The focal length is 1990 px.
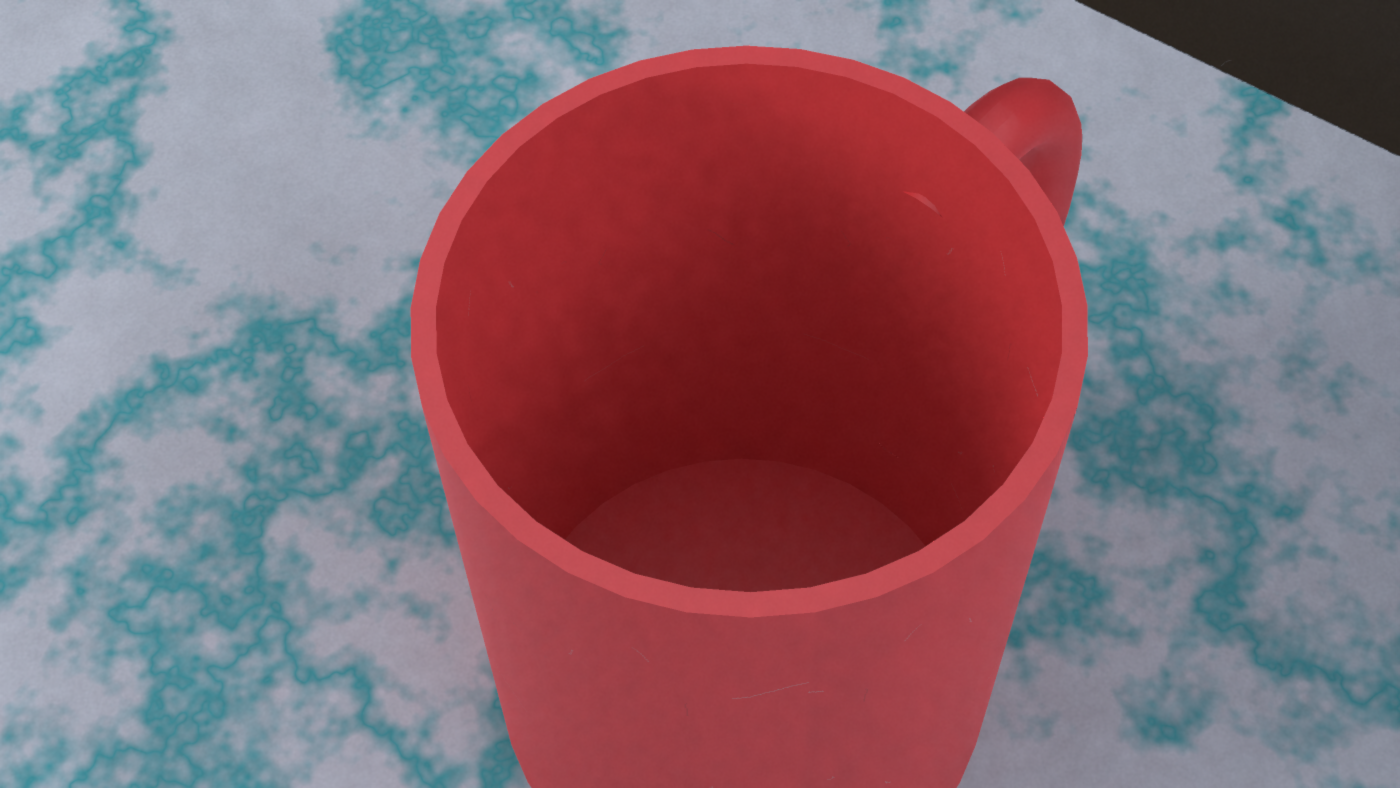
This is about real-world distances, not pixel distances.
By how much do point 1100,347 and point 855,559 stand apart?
0.064 metres

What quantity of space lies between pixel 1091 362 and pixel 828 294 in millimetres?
82

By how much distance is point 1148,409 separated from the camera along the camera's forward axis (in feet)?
1.161

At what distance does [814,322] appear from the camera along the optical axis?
0.304m

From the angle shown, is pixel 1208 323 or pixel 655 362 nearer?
pixel 655 362

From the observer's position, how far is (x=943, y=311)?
0.281 metres

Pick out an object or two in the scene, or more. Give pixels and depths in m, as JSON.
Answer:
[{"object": "mug", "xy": [753, 413], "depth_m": 0.331}]

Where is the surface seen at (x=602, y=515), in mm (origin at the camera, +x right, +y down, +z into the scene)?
(-17, 21, 340)

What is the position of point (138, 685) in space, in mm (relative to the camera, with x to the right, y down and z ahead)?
(-93, 48, 330)

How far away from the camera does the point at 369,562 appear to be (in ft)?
1.117

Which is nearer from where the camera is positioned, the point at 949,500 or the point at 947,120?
the point at 947,120

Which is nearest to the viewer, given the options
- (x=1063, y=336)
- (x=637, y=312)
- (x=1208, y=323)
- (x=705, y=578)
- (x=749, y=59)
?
(x=1063, y=336)

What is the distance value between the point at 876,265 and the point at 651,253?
32 mm

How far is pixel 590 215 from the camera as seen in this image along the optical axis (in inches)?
10.70

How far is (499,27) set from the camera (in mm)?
401

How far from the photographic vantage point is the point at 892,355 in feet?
0.987

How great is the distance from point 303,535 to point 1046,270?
0.510 feet

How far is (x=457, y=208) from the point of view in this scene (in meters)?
0.243
